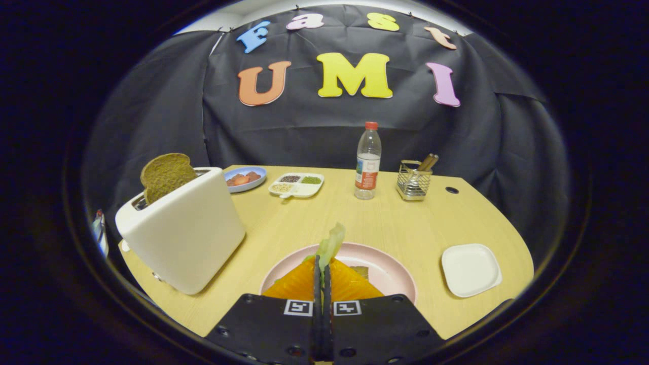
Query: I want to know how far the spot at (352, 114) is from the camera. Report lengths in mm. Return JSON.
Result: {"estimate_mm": 691}
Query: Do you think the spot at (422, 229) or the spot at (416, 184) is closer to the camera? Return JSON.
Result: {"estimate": "spot at (422, 229)"}
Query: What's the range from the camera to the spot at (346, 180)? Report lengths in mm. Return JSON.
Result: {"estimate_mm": 580}
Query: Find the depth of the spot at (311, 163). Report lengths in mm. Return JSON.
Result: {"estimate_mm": 809}
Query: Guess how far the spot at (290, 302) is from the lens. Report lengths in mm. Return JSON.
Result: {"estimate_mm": 62}
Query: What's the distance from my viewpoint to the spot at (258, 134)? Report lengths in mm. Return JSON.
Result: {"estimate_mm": 758}
